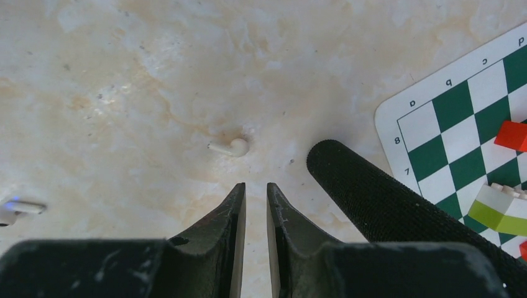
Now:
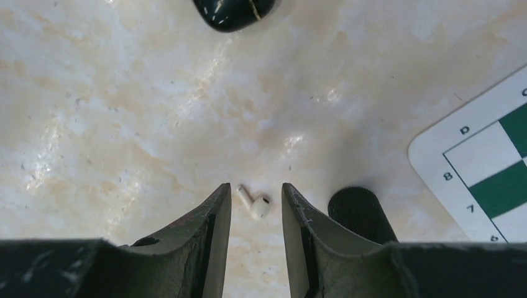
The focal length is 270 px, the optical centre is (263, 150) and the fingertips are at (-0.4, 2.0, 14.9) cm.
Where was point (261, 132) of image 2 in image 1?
[267, 73]
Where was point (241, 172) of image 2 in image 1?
[239, 109]
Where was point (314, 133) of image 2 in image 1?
[311, 84]
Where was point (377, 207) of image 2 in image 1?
[345, 161]
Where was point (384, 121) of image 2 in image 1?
[363, 84]
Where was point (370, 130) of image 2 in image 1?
[352, 90]
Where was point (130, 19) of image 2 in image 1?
out of view
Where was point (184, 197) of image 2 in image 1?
[171, 129]
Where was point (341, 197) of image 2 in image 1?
[321, 147]
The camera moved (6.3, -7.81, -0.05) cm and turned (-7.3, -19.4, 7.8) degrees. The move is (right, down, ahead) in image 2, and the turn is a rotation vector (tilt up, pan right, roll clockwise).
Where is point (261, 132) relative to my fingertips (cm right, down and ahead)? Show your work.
Same point in image 1: (267, 73)
Lens distortion: small
Corrected for the turn = (267, 73) rotated by (7.3, 19.4, -7.8) degrees = (350, 22)
Parallax in y = 22 - 132 = -110 px
Pixels from centre = 22 - 150 = -128 px
Depth = (focal length · move down - pixels from centre · move ahead) / parallax = (270 · (-7.81) - (-128) · (-0.05)) / (-110) = (-2108.7 - 6.4) / (-110) = -2115.1 / (-110) = 19.2 cm
Right of the camera = (x - centre x) · depth / focal length = (261 - 263) · 19.2 / 270 = -0.1 cm
Down from the camera = (y - centre y) · depth / focal length = (132 - 150) · 19.2 / 270 = -1.3 cm
From the fingertips = (right, down, depth) - fingertips = (-0.1, -1.3, 19.2) - (-0.4, 2.0, 14.9) = (0.3, -3.3, 4.3) cm
Would the fingertips close on that exact spot? no
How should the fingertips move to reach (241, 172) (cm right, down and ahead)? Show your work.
Same point in image 1: (239, 109)
Lens distortion: small
Corrected for the turn = (239, 109) rotated by (7.3, 19.4, -7.8) degrees = (324, 69)
Parallax in y = 69 - 172 = -103 px
Pixels from centre = 69 - 150 = -81 px
Depth = (focal length · move down - pixels from centre · move ahead) / parallax = (270 · (-7.81) - (-81) · (-0.05)) / (-103) = (-2108.7 - 4.05) / (-103) = -2112.75 / (-103) = 20.5 cm
Right of the camera = (x - centre x) · depth / focal length = (241 - 263) · 20.5 / 270 = -1.7 cm
Down from the camera = (y - centre y) · depth / focal length = (172 - 150) · 20.5 / 270 = 1.7 cm
From the fingertips = (right, down, depth) - fingertips = (-1.7, 1.7, 20.5) - (-0.4, 2.0, 14.9) = (-1.3, -0.3, 5.6) cm
Would the fingertips close on that exact spot? no
